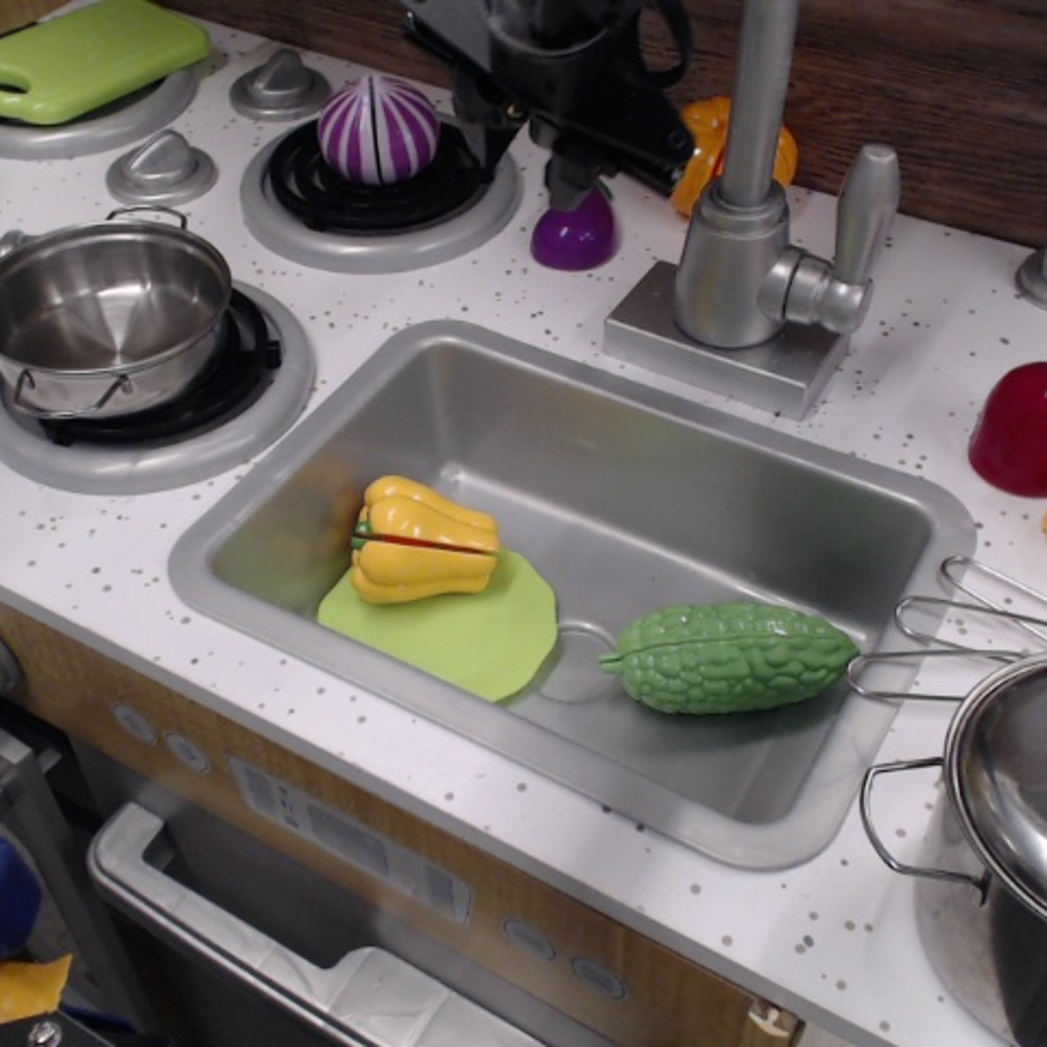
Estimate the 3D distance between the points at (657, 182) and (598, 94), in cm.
3.4
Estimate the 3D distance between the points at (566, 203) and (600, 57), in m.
0.07
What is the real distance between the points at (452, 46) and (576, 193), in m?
0.06
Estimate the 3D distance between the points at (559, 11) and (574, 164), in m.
0.08
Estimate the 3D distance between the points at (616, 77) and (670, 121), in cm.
2.1
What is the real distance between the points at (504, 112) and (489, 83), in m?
0.03
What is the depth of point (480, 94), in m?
0.41
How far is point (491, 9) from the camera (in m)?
0.35
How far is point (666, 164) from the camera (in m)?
0.40
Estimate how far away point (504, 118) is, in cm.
44.7
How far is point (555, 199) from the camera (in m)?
0.45
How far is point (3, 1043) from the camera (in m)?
0.26
